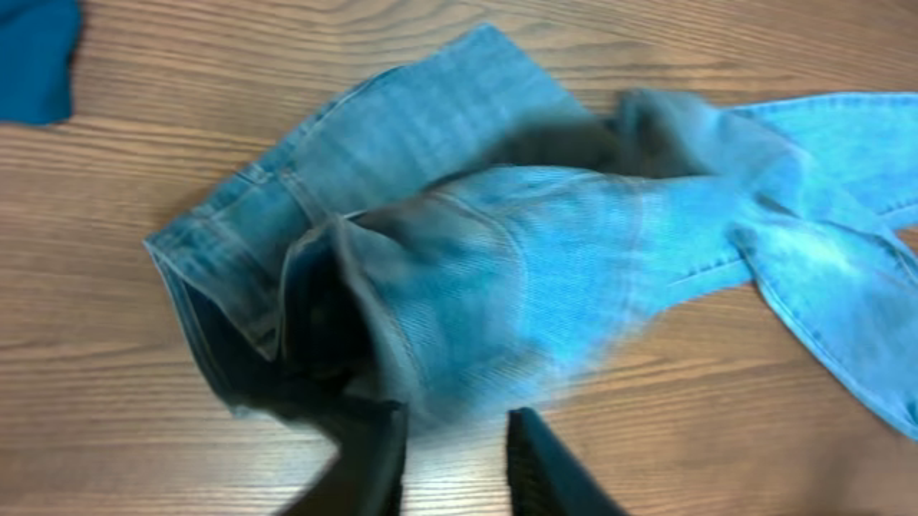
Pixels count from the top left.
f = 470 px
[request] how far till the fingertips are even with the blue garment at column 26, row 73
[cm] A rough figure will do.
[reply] 24 cm
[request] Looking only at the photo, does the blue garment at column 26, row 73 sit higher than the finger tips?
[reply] yes
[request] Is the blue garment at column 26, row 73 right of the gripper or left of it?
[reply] left
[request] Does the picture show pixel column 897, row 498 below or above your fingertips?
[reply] below
